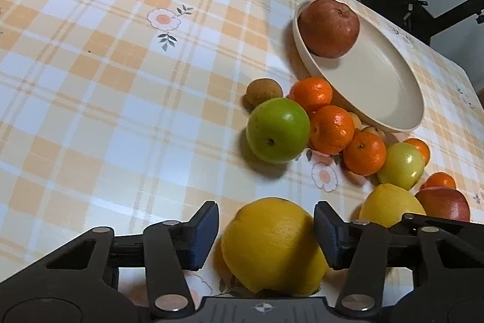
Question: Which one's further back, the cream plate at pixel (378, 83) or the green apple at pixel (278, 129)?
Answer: The cream plate, I'd say.

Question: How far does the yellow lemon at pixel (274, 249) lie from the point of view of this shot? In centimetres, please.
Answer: That's 14.6 cm.

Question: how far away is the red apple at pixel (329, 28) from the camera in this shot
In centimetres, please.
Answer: Approximately 30.0 cm.

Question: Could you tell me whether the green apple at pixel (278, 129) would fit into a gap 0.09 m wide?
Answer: yes

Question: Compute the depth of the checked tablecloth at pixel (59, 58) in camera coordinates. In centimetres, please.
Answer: 19.3 cm.

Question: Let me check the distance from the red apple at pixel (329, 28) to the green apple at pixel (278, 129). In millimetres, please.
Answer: Somewhere around 148 mm.

